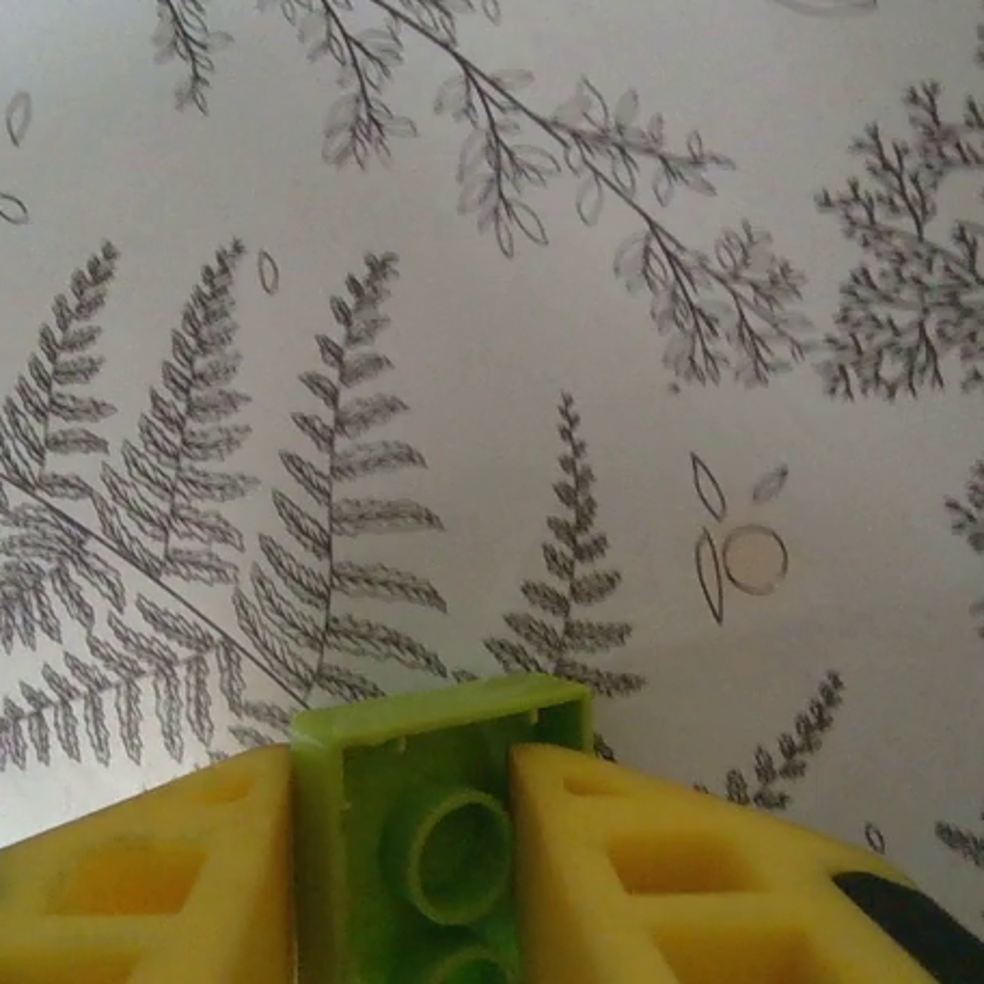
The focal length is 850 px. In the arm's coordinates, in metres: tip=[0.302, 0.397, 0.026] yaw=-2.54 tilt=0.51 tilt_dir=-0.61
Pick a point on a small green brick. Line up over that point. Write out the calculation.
Small green brick: pixel (402, 780)
Going straight down, the gripper lands at: (407, 786)
Error right in the picture ≈ 0.001 m
Error up in the picture ≈ 0.003 m
Picture right, in the arm's axes = (cos(yaw), sin(yaw)) = (cos(-2.54), sin(-2.54)) = (-0.824, -0.566)
Picture up, in the arm's axes = (-sin(yaw), cos(yaw)) = (0.566, -0.824)
Move = error right × picture right + error up × picture up = 0.001 × (-0.824, -0.566) + 0.003 × (0.566, -0.824) = (0.001, -0.003) m
Goal = tip + move = (0.302, 0.397) + (0.001, -0.003) = (0.303, 0.394) m
Distance to move = √(0.001² + (-0.003)²) = 0.003 m
Lined up before the move (within 0.02 m)? 0.003 < 0.02, so yes
